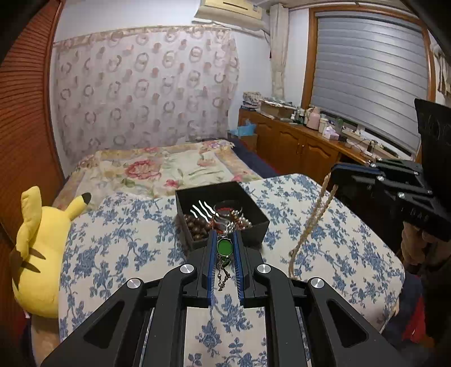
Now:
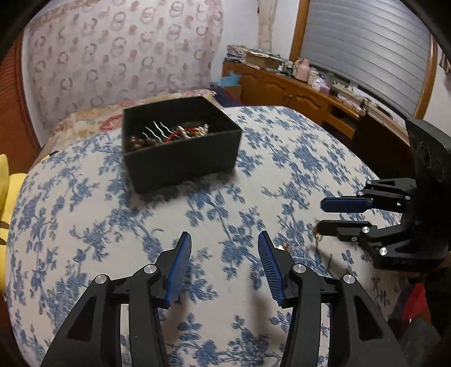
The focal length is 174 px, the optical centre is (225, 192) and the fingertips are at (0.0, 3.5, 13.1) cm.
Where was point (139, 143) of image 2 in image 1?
[191, 221]
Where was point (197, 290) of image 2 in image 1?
[240, 324]
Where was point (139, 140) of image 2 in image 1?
[190, 218]
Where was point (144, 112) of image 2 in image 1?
[192, 194]
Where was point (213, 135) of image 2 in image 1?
[250, 227]
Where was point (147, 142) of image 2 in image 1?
[197, 222]
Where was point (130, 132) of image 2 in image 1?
[183, 211]
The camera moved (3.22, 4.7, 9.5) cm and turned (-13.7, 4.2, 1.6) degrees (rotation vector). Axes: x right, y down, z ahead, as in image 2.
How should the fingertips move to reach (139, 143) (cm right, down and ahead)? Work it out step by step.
Match in image 1: (191, 221)
Lens distortion: too large to triangulate
Depth by eye: about 20.4 cm
Right of the camera: about -11.4 cm
Down from the camera: about -6.5 cm
From the fingertips = (right, down, depth) - fingertips = (-11.4, -6.5, 20.4) - (0.0, 3.5, 13.1) = (-11.4, -10.0, 7.3) cm
Between the fingers? no
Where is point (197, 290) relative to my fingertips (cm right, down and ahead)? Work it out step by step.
Match in image 1: (240, 324)
Lens distortion: too large to triangulate
Depth by eye: about 12.2 cm
Right of the camera: about -2.2 cm
Down from the camera: about 7.9 cm
From the fingertips = (right, down, depth) - fingertips = (-2.2, 7.9, 12.2) - (0.0, 3.5, 13.1) = (-2.2, 4.4, -0.9) cm
Between the fingers? no
